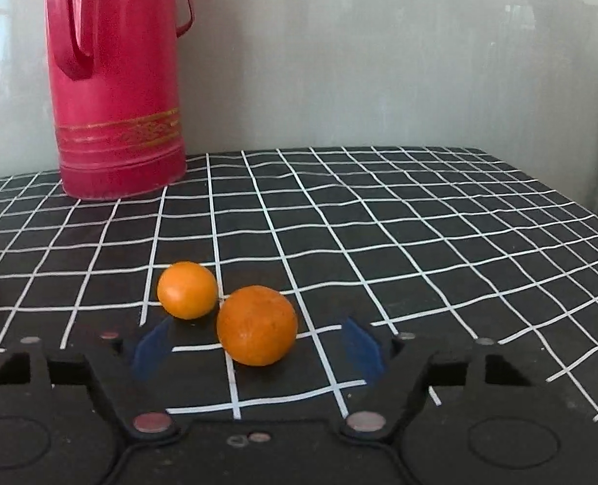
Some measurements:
Q1. Who's farther from the camera here, point (119, 143) or the tall red thermos at pixel (114, 49)?
A1. That would be point (119, 143).

Q2. Camera-to-smaller orange at pixel (187, 290) range?
A2. 177mm from the camera.

Q3. What's the distance from my viewpoint to the black checked tablecloth at pixel (440, 244)?
A3. Close to 279mm.

